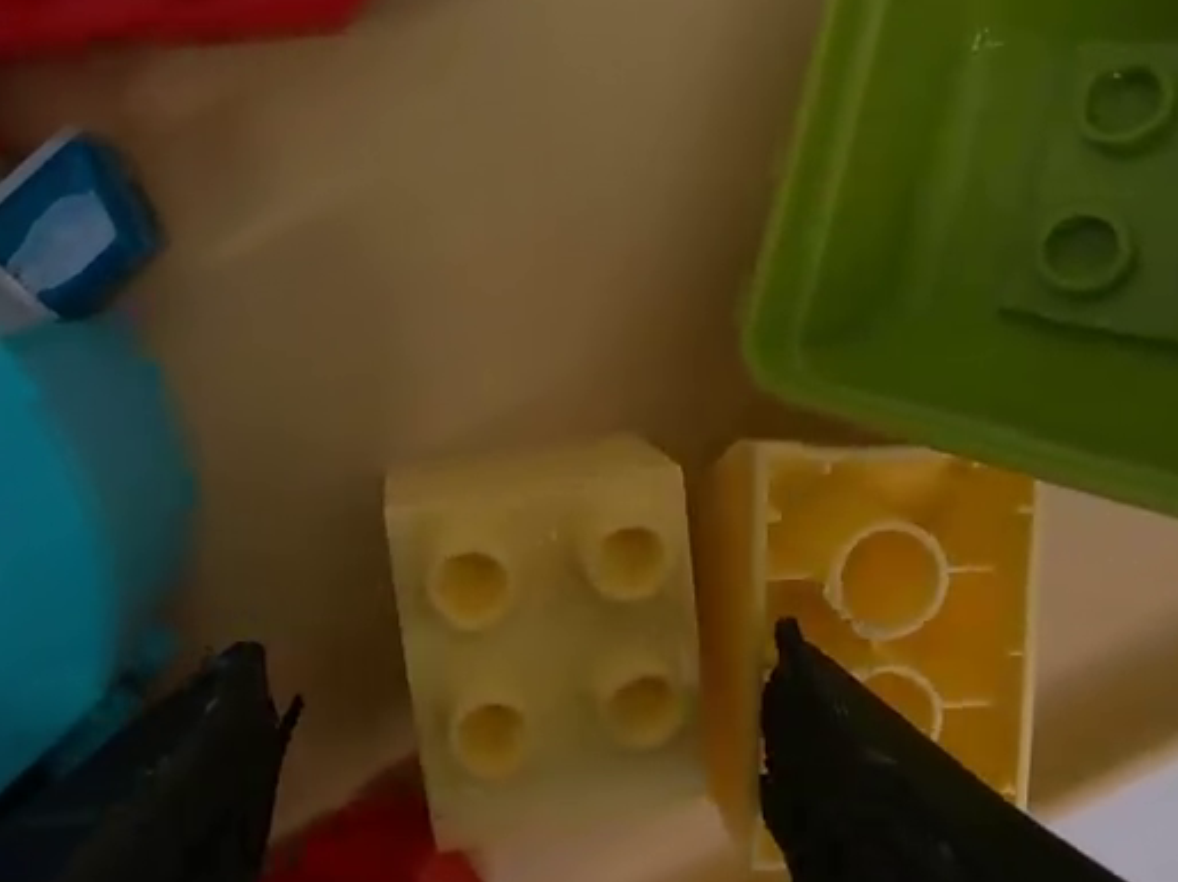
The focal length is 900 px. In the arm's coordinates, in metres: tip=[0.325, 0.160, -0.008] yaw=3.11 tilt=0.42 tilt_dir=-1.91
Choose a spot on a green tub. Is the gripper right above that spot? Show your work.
Green tub: pixel (1041, 319)
Going straight down, the gripper lands at: (510, 683)
Gap right in the image ≈ 0.064 m
Gap up in the image ≈ 0.040 m
Image right, in the arm's axes = (cos(yaw), sin(yaw)) = (cos(3.11), sin(3.11)) = (-1.000, 0.032)
Image up, in the arm's axes = (-sin(yaw), cos(yaw)) = (-0.032, -1.000)
Move = gap right × image right + gap up × image up = 0.064 × (-1.000, 0.032) + 0.040 × (-0.032, -1.000) = (-0.065, -0.038) m
Target = tip + move = (0.325, 0.160) + (-0.065, -0.038) = (0.260, 0.122) m
Distance to move = √((-0.065)² + (-0.038)²) = 0.075 m
Lined up (within 0.02 m)? 0.075 ≥ 0.02, so no
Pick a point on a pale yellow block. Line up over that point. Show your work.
Pale yellow block: pixel (548, 624)
Going straight down, the gripper lands at: (510, 683)
Gap right in the image ≈ 0.005 m
Gap up in the image ≈ 0.007 m
Image right, in the arm's axes = (cos(yaw), sin(yaw)) = (cos(3.11), sin(3.11)) = (-1.000, 0.032)
Image up, in the arm's axes = (-sin(yaw), cos(yaw)) = (-0.032, -1.000)
Move = gap right × image right + gap up × image up = 0.005 × (-1.000, 0.032) + 0.007 × (-0.032, -1.000) = (-0.005, -0.007) m
Target = tip + move = (0.325, 0.160) + (-0.005, -0.007) = (0.320, 0.153) m
Distance to move = √((-0.005)² + (-0.007)²) = 0.009 m
Lined up before the move (within 0.02 m)? 0.009 < 0.02, so yes
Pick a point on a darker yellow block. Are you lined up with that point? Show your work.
Darker yellow block: pixel (995, 594)
Going straight down, the gripper lands at: (510, 683)
Gap right in the image ≈ 0.057 m
Gap up in the image ≈ 0.008 m
Image right, in the arm's axes = (cos(yaw), sin(yaw)) = (cos(3.11), sin(3.11)) = (-1.000, 0.032)
Image up, in the arm's axes = (-sin(yaw), cos(yaw)) = (-0.032, -1.000)
Move = gap right × image right + gap up × image up = 0.057 × (-1.000, 0.032) + 0.008 × (-0.032, -1.000) = (-0.057, -0.006) m
Target = tip + move = (0.325, 0.160) + (-0.057, -0.006) = (0.268, 0.154) m
Distance to move = √((-0.057)² + (-0.006)²) = 0.057 m
Lined up (within 0.02 m)? 0.057 ≥ 0.02, so no
